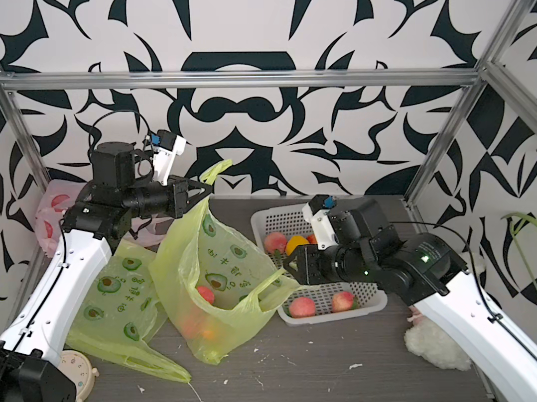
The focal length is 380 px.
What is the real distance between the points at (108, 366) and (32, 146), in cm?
66.6
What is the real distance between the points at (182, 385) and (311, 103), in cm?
78.9
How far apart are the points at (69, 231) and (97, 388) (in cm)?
48.0
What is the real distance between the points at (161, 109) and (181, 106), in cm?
5.5
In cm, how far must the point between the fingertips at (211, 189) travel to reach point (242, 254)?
15.1
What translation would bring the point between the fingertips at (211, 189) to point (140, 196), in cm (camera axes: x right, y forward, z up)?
-11.7, -9.3, -2.3
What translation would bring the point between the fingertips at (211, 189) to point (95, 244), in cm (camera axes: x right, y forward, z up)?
-15.7, -20.3, -10.1
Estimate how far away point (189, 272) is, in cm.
74.2
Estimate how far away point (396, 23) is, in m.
0.863
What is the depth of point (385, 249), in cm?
50.3
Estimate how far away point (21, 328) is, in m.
0.444
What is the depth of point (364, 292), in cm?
94.8
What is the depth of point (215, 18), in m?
0.854
